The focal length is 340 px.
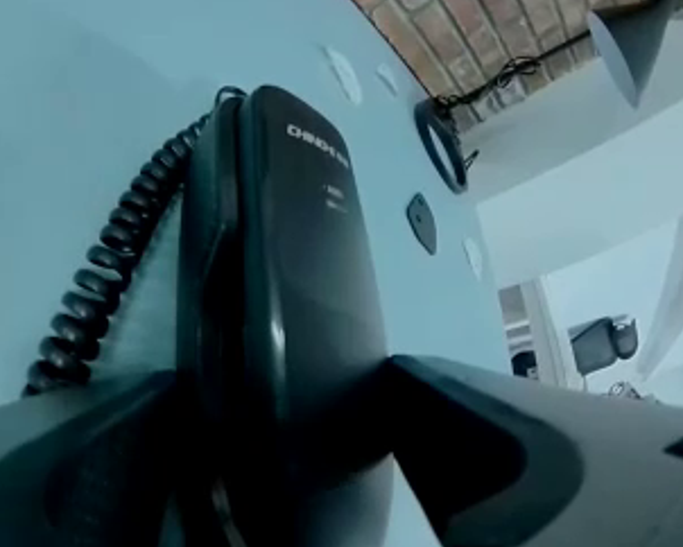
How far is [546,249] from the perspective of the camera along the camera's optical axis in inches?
30.77

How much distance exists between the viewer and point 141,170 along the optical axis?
4.25 inches

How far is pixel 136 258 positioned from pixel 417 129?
0.426 meters

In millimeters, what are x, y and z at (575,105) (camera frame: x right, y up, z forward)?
(467, 298, 559)

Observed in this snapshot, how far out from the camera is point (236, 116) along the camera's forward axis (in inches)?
4.07

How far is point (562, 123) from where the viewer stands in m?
0.570

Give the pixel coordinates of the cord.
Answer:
(102, 276)

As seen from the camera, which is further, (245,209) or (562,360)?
(562,360)

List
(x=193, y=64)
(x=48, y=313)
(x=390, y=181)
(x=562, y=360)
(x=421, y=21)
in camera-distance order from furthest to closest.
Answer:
(x=562, y=360), (x=421, y=21), (x=390, y=181), (x=193, y=64), (x=48, y=313)

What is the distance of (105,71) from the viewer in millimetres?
103

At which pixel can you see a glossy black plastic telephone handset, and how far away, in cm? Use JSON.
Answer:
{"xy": [299, 220], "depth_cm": 10.5}

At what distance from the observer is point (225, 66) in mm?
164

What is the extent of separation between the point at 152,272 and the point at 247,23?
19.6cm

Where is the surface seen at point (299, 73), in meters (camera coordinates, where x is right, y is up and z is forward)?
(-0.029, 0.152, 0.229)

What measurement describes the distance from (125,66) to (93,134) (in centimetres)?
4.3

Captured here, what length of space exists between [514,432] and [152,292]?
110mm

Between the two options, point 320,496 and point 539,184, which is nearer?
point 320,496

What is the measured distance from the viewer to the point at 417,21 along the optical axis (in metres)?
0.488

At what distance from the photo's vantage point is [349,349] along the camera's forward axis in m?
0.114
